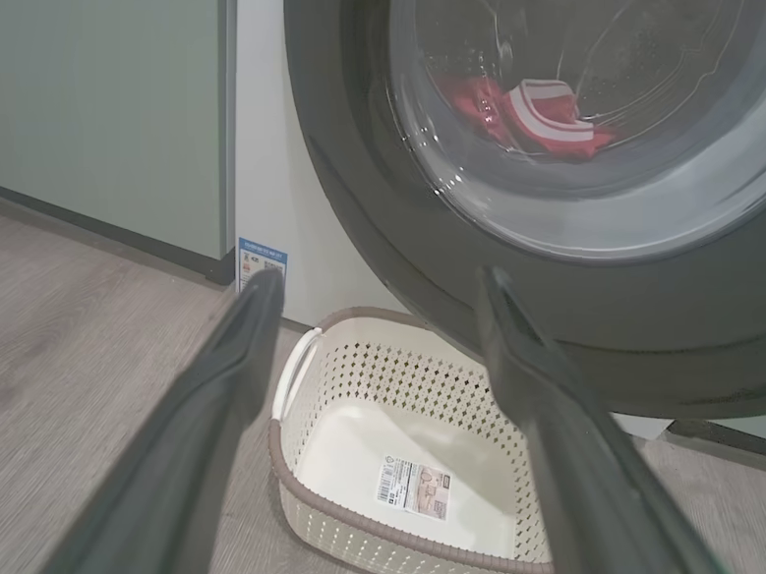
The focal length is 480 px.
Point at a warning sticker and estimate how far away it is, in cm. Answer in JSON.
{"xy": [413, 489], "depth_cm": 57.8}
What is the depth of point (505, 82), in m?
0.546
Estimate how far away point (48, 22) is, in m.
0.545
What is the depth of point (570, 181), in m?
0.506
